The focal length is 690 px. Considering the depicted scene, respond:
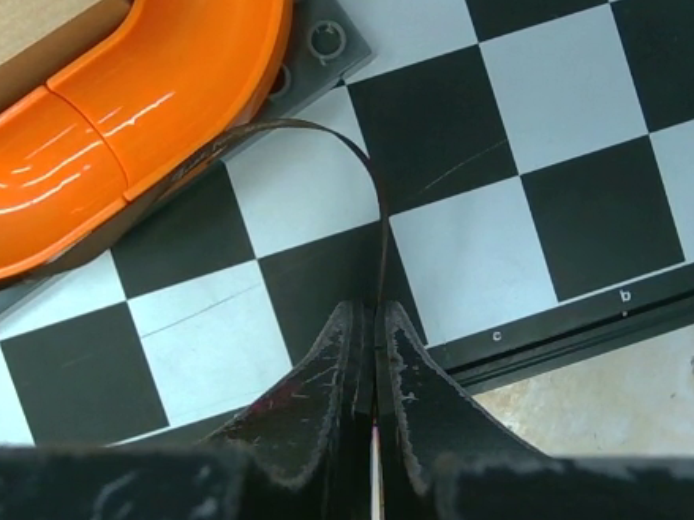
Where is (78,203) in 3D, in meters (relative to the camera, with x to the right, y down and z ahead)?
(-0.059, -0.013, 0.154)

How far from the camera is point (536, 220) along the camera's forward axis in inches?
6.87

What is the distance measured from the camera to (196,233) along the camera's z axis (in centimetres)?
17.9

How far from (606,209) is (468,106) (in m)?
0.045

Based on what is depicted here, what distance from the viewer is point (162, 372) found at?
0.601 ft

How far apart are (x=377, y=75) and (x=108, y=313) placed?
3.66 inches

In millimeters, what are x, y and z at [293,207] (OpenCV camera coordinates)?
(-14, -14, 177)

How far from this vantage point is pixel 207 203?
7.01 inches

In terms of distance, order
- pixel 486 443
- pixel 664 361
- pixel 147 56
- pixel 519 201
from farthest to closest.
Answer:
1. pixel 664 361
2. pixel 519 201
3. pixel 147 56
4. pixel 486 443

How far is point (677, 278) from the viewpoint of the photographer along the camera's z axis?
0.573 ft

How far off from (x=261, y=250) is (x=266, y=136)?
0.029m

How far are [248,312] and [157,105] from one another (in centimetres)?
5.8

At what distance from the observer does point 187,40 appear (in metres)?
0.150

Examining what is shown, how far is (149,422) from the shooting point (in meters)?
0.185

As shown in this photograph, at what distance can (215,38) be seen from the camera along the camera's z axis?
0.492 feet

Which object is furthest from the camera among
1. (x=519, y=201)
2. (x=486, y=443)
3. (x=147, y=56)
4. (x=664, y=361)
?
(x=664, y=361)

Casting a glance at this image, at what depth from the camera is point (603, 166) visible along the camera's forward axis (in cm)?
17.2

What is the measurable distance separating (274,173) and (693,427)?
143mm

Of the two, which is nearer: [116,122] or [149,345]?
[116,122]

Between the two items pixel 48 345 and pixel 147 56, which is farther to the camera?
pixel 48 345

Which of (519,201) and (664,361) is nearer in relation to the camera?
(519,201)

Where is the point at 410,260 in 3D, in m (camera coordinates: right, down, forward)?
(0.017, 0.000, 0.177)

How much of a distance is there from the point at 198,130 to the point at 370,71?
0.048 meters
